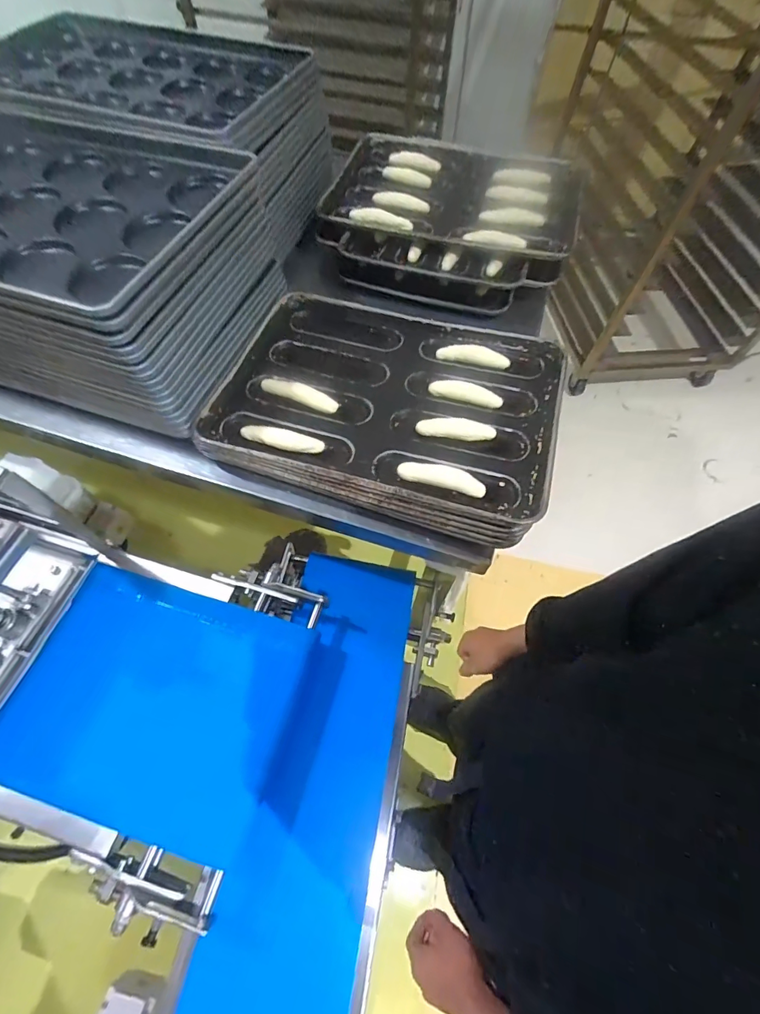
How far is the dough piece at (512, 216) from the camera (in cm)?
93.2
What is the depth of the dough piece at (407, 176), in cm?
104.4
